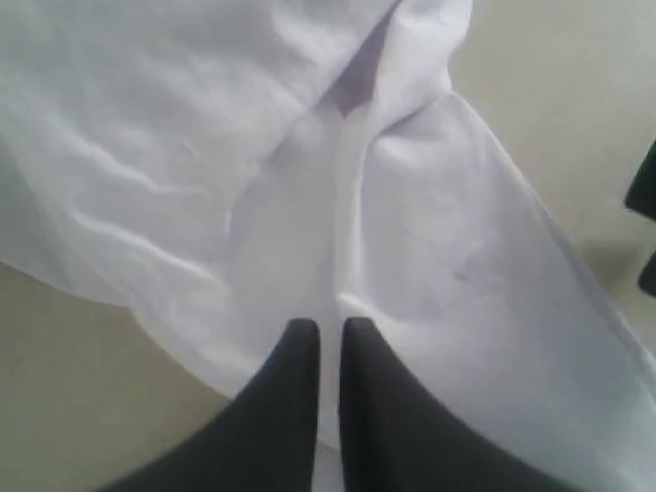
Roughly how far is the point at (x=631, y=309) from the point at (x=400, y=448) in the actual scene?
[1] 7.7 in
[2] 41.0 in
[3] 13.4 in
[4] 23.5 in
[1]
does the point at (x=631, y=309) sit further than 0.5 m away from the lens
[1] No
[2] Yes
[1]
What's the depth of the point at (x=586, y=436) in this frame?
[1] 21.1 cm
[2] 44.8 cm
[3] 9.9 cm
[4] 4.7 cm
[1]
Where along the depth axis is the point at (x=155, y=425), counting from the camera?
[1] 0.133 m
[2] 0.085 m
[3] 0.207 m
[3]
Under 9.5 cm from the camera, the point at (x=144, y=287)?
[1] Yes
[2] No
[2]
